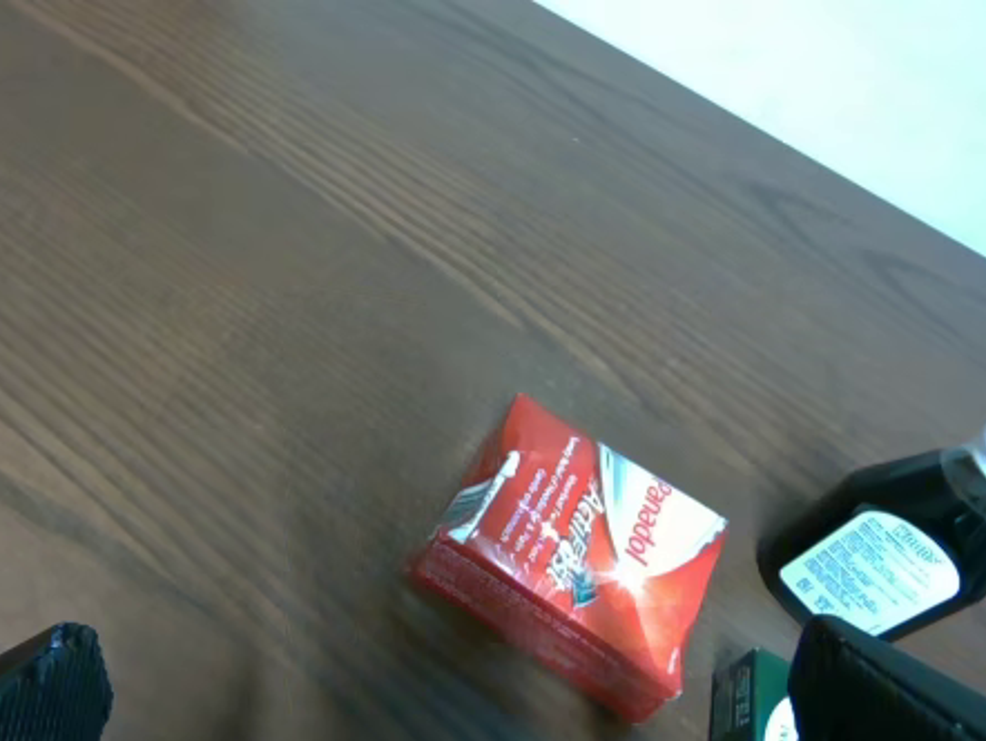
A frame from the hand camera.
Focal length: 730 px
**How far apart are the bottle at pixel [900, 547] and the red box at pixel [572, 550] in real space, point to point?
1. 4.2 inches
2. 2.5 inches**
1.

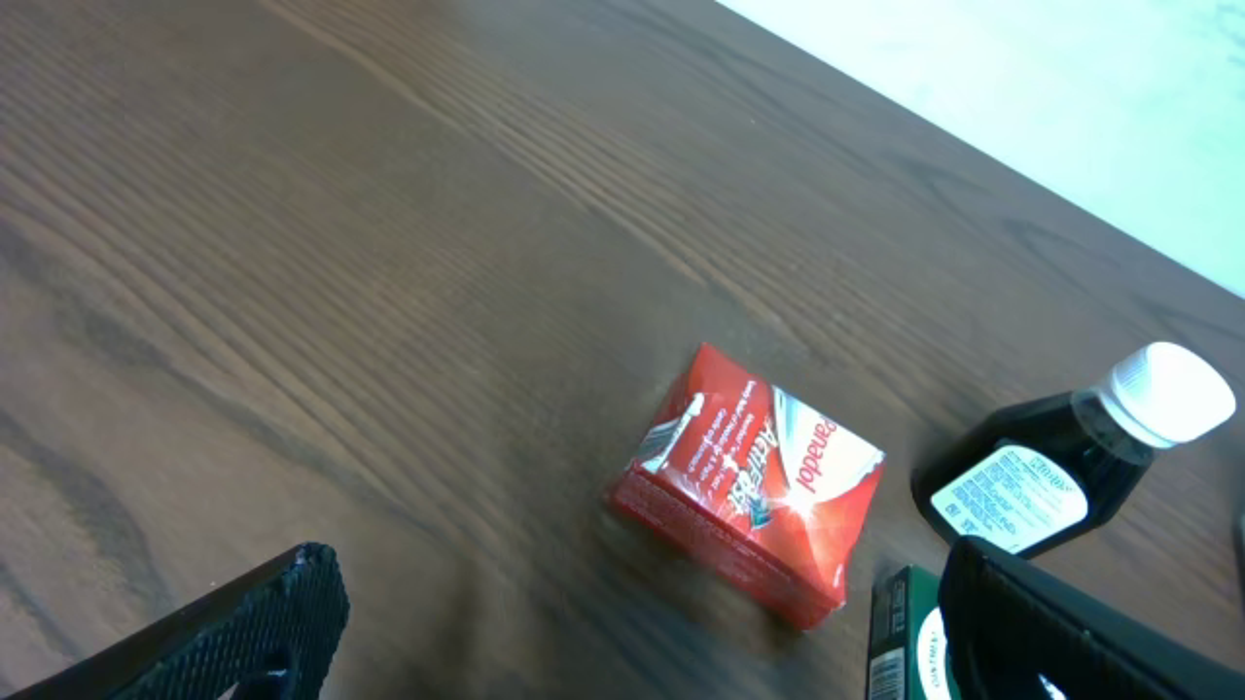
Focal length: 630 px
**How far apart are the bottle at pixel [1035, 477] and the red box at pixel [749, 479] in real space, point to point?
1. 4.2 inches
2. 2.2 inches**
1.

